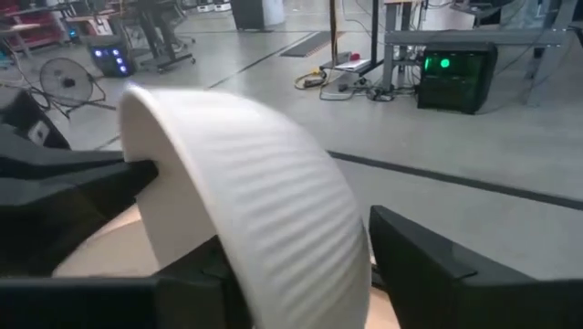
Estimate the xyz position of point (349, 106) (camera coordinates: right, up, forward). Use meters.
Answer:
(0.517, 0.515, 2.660)

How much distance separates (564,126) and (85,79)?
470.4cm

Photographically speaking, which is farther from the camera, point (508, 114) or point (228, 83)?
point (228, 83)

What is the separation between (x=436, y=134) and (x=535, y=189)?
0.69 m

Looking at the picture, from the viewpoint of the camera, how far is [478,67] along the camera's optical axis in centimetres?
211.1

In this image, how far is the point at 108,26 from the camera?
4.26 meters

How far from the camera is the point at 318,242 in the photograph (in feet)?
0.26

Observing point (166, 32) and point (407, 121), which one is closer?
point (407, 121)

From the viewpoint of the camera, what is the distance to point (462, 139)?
2048 millimetres

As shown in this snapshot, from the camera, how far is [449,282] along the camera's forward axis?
6.2 centimetres

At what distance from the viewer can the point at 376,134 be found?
2.23m

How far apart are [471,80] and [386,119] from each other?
2.124ft

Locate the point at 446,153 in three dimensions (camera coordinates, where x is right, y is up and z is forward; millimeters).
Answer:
(1012, 75, 1948)

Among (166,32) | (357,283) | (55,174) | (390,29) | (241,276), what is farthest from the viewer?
(166,32)

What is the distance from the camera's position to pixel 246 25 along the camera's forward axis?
5481mm

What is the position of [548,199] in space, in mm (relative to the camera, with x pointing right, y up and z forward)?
(1325, -181, 1531)

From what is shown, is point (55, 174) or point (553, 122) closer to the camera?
point (55, 174)

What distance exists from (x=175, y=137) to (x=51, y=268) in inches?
5.35

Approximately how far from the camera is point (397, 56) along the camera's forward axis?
105.48 inches

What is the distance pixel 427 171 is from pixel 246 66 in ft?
9.74

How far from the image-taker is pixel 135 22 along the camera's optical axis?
4.31 m

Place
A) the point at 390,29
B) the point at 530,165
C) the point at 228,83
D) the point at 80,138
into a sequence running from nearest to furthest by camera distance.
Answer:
1. the point at 530,165
2. the point at 390,29
3. the point at 80,138
4. the point at 228,83

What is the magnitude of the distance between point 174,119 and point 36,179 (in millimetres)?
123
